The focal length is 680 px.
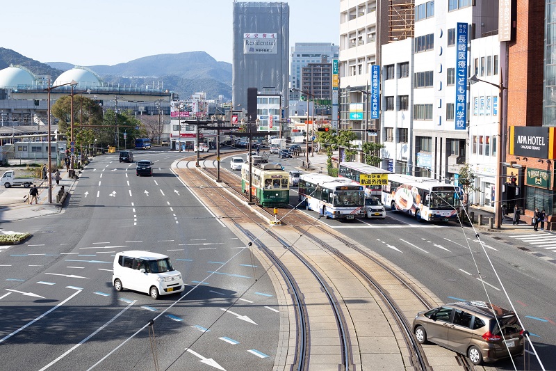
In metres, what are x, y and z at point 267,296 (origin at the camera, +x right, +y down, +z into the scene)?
(-0.45, 4.59, 28.31)

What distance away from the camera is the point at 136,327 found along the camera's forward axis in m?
23.6

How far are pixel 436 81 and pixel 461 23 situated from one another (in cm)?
943

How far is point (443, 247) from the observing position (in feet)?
135

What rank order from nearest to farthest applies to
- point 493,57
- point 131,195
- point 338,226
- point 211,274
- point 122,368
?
point 122,368
point 211,274
point 338,226
point 493,57
point 131,195

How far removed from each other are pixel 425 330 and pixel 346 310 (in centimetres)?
464

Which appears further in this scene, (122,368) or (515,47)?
(515,47)

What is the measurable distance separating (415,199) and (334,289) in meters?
25.1

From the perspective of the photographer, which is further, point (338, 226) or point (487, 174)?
point (487, 174)

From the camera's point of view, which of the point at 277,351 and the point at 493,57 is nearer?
the point at 277,351

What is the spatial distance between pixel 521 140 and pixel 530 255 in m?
16.7

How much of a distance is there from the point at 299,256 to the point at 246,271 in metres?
4.97

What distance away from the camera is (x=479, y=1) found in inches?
2596

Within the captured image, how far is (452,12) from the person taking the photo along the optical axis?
69250mm

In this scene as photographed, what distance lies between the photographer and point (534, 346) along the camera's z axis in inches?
841

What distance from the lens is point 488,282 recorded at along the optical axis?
102 feet

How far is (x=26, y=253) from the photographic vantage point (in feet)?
131

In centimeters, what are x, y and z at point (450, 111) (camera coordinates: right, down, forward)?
(1749, -756, 6938)

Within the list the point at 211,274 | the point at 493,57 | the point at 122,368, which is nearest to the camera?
the point at 122,368

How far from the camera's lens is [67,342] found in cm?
2180

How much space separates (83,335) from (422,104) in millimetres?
60058

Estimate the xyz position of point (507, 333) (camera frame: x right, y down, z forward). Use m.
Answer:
(6.65, 4.26, 19.75)

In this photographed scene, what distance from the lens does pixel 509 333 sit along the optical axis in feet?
64.9
